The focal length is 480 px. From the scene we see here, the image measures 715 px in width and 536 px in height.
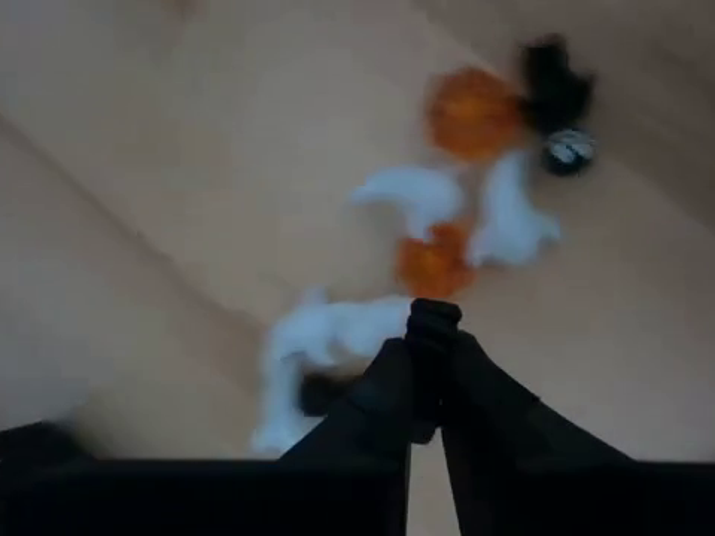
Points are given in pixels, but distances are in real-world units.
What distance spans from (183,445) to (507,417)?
0.511 feet

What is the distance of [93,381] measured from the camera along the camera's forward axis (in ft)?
0.646

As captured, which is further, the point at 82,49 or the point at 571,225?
the point at 82,49

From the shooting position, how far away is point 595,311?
136 mm

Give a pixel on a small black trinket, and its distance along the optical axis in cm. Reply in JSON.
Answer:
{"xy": [556, 90], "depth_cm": 12.3}

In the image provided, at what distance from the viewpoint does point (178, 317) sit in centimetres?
18.0

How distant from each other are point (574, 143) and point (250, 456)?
0.149 m

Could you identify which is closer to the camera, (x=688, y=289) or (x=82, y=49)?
(x=688, y=289)

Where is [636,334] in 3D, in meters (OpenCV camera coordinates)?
(0.078, 0.019, 0.134)

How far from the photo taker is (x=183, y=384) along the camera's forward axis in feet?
0.601

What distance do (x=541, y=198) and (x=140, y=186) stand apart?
0.135 m

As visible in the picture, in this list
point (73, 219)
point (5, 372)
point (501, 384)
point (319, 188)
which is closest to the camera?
point (501, 384)

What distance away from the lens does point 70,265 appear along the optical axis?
0.190 m

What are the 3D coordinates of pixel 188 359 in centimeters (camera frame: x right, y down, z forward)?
(-6.2, 3.4, 18.1)

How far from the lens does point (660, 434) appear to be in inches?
5.35

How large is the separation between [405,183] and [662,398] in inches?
3.74

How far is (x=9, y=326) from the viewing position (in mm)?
205

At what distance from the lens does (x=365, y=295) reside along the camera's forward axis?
0.156m
